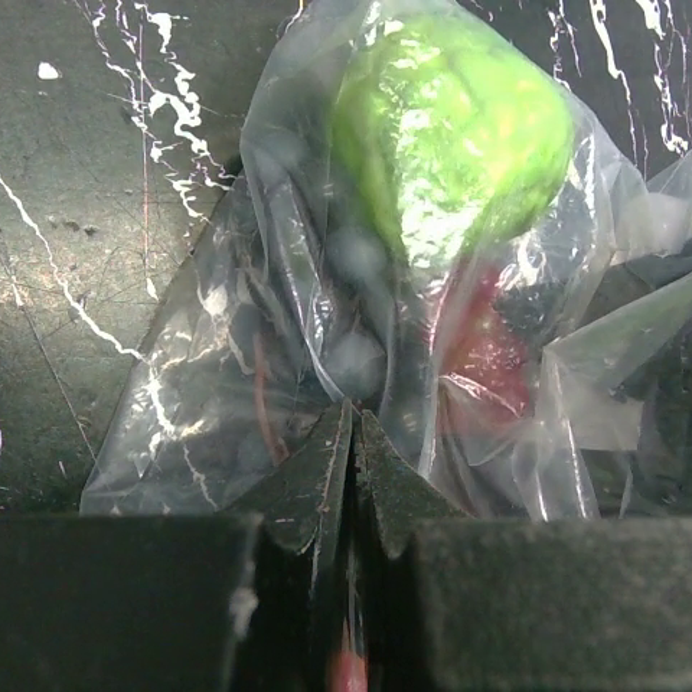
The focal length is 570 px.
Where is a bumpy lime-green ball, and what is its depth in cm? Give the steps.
Position in the image: (451, 130)
Edges: (355, 53), (532, 221)
Size in the image = √((532 − 355)² + (221 − 53)²) = 244 px
True size ≈ 6.8 cm
Depth = focal length × true size ÷ size in the image = 570 × 6.8 ÷ 244 = 15.9 cm
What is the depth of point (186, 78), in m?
0.166
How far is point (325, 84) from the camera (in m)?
0.160
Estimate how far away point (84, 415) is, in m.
0.150
